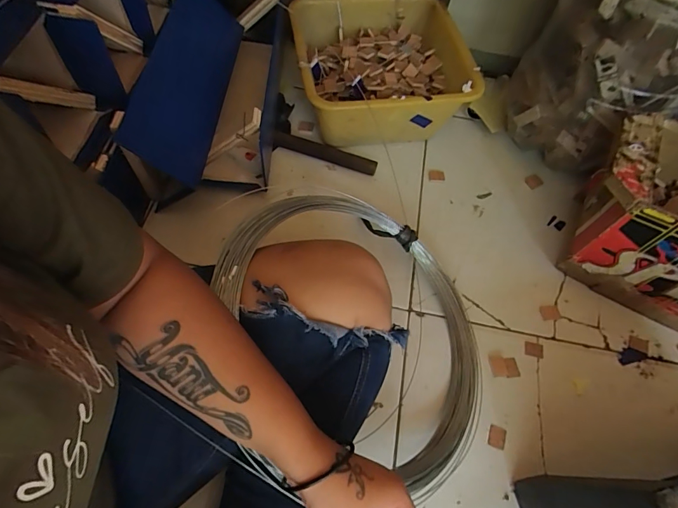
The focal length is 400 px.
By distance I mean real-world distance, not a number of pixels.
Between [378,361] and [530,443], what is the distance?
0.24 metres

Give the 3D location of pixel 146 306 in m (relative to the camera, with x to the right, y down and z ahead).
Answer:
(-0.143, 0.039, 0.289)

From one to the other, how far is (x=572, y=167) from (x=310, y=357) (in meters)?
0.56

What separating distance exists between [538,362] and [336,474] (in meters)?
0.36

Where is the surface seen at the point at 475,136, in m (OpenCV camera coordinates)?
(0.245, -0.211, 0.721)

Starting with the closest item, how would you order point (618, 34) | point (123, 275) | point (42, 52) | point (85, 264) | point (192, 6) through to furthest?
point (85, 264), point (123, 275), point (42, 52), point (618, 34), point (192, 6)

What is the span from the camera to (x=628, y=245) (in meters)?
0.49

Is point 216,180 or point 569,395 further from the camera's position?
point 216,180

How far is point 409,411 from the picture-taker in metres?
0.48

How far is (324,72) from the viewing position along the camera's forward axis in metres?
0.67

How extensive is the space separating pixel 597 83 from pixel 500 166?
0.17 m

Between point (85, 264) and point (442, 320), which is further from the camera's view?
point (442, 320)

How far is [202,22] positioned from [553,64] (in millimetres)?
555

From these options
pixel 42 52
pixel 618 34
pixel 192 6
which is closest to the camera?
pixel 42 52

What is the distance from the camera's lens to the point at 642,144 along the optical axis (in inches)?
19.18

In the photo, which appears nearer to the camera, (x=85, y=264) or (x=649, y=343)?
(x=85, y=264)

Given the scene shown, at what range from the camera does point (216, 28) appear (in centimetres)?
64.7

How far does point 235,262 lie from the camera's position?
387 millimetres

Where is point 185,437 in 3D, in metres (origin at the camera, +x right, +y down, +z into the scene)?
(-0.127, 0.151, 0.321)

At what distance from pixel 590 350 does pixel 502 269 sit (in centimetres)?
15.2

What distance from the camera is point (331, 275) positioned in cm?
38.4

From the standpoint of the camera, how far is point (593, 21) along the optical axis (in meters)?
0.51

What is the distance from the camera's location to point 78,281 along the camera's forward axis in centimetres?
23.9
